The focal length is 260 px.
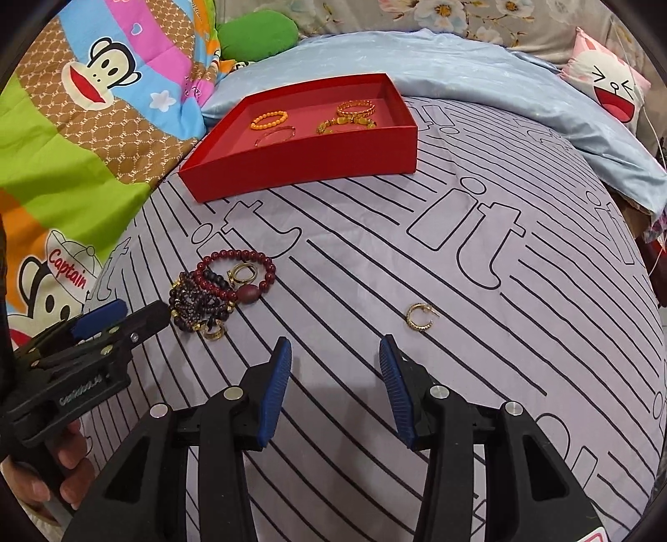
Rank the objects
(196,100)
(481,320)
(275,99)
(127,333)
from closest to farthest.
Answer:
(127,333), (481,320), (275,99), (196,100)

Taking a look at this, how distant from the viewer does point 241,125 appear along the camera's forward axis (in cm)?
34.0

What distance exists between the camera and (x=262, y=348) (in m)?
0.160

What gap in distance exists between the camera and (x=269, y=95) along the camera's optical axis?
342mm

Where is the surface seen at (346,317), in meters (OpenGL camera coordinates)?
(0.007, -0.023, -0.161)

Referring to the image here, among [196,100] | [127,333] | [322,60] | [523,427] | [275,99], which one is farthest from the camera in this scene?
[322,60]

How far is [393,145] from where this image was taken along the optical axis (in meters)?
0.193

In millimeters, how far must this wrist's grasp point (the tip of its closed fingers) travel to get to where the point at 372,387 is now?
32

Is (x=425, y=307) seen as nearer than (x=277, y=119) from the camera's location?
Yes

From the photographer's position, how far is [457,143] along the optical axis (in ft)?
0.801

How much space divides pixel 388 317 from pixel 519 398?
0.100m

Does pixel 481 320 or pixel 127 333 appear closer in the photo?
pixel 127 333

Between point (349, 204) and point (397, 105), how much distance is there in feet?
0.544

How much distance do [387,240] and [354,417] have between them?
12.3cm

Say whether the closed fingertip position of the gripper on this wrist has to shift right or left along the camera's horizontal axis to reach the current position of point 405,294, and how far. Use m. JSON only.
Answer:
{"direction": "right", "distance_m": 0.044}

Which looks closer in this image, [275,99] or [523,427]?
[523,427]

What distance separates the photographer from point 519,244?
0.537 feet

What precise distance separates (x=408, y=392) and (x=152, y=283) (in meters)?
0.245

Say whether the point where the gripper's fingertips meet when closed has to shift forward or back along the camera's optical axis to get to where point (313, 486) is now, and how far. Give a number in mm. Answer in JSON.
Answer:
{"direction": "back", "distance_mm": 20}

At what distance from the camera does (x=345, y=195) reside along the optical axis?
21.9cm

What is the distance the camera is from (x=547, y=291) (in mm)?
140

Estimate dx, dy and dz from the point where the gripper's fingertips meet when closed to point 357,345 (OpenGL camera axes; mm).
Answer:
(13, -2, -21)

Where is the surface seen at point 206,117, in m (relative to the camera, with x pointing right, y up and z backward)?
(-0.271, 0.344, -0.417)

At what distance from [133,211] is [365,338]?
0.380 metres

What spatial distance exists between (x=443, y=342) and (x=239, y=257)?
16.5 cm

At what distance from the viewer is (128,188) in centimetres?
29.2

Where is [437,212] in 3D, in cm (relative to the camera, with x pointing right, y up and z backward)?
(8.3, 5.6, -19.3)
